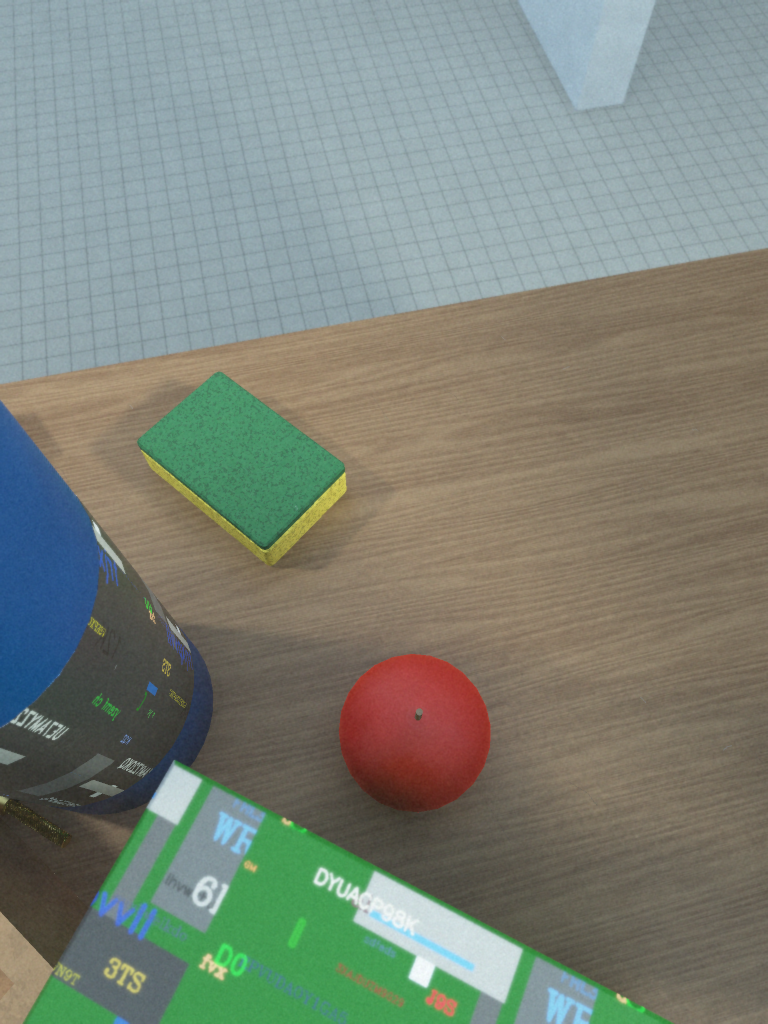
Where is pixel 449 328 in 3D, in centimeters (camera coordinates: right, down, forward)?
(3.8, -10.8, 43.4)

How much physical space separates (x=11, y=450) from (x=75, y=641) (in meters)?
0.06

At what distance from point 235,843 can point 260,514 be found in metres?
0.23

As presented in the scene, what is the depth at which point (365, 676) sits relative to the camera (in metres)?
0.30

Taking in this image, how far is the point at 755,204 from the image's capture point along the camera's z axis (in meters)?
1.40

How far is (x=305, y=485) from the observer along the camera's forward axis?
356 millimetres

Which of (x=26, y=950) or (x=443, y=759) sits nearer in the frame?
(x=26, y=950)

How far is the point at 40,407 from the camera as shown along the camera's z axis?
406mm

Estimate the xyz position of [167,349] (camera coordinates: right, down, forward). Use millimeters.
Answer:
(-361, -271, 1232)

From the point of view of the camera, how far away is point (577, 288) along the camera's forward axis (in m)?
0.45

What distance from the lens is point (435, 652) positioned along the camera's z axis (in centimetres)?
34.8

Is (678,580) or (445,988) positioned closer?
(445,988)

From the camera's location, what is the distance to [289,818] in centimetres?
31.5

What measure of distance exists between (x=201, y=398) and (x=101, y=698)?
0.652 feet

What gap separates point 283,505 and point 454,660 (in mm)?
109

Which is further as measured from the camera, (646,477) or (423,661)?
(646,477)

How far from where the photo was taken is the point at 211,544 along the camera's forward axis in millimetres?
371
